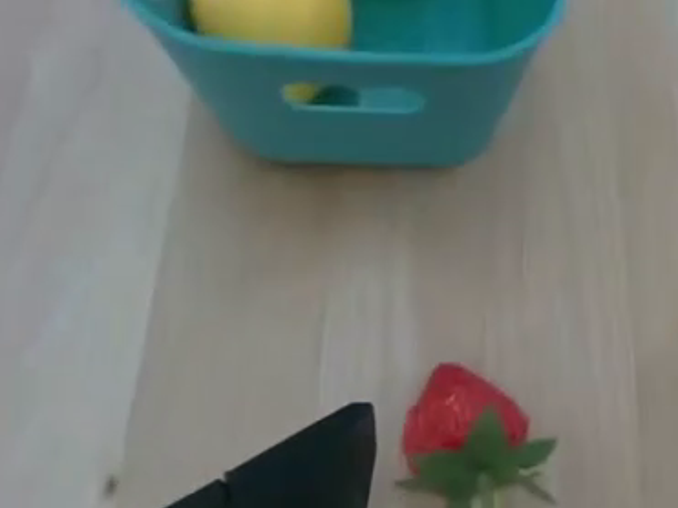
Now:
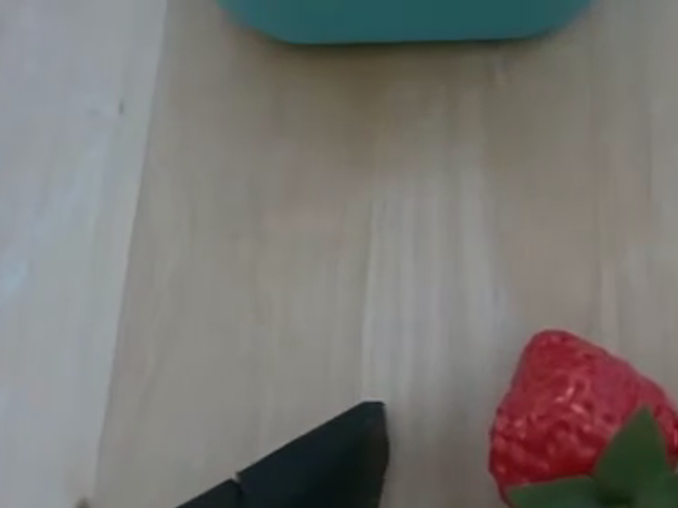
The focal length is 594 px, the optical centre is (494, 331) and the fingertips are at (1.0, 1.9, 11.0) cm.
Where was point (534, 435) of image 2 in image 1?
[428, 424]
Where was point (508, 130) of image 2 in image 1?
[427, 230]
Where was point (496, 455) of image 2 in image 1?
[406, 437]
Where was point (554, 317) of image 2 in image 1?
[453, 355]
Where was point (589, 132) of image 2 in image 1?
[482, 232]
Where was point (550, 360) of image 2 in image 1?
[444, 380]
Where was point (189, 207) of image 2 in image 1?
[196, 272]
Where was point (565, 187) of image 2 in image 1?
[464, 269]
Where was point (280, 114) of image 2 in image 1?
[266, 211]
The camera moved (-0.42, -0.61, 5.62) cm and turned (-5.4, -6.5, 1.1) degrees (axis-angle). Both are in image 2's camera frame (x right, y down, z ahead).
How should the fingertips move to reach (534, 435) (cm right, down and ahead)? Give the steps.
Same point in image 1: (428, 424)
Lens distortion: small
Corrected for the turn = (428, 424) rotated by (5.4, 6.5, -1.1) degrees = (497, 367)
Shift in y = 367 - 435 = -68 px
Pixels from centre = 367 - 331 = 36 px
Depth = (focal length * move down - pixels from centre * move ahead) / shift = (594 * (-0.61) - 36 * 5.62) / (-68) = (-362.34 - 202.32) / (-68) = -564.66 / (-68) = 8.3 cm
Right of the camera = (x - centre x) * depth / focal length = (534 - 494) * 8.3 / 594 = 0.6 cm
Down from the camera = (y - centre y) * depth / focal length = (435 - 331) * 8.3 / 594 = 1.5 cm
From the fingertips = (right, down, depth) - fingertips = (0.6, 1.5, 8.3) - (1.0, 1.9, 11.0) = (-0.4, -0.4, -2.7) cm
Would closing now pinch that exact spot? maybe
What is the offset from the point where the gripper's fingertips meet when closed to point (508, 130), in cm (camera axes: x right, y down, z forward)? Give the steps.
Same point in image 1: (427, 230)
Lens distortion: small
Corrected for the turn = (427, 230) rotated by (5.4, 6.5, -1.1) degrees = (492, 173)
Shift in y = 173 - 130 = 43 px
Pixels from centre = 173 - 331 = -158 px
Depth = (focal length * move down - pixels from centre * move ahead) / shift = (594 * (-0.61) - (-158) * 5.62) / 43 = (-362.34 - (-887.96)) / 43 = 525.62 / 43 = 12.2 cm
Right of the camera = (x - centre x) * depth / focal length = (508 - 494) * 12.2 / 594 = 0.3 cm
Down from the camera = (y - centre y) * depth / focal length = (130 - 331) * 12.2 / 594 = -4.1 cm
From the fingertips = (right, down, depth) - fingertips = (0.3, -4.1, 12.2) - (1.0, 1.9, 11.0) = (-0.7, -6.0, 1.2) cm
Would closing now pinch that exact spot? no
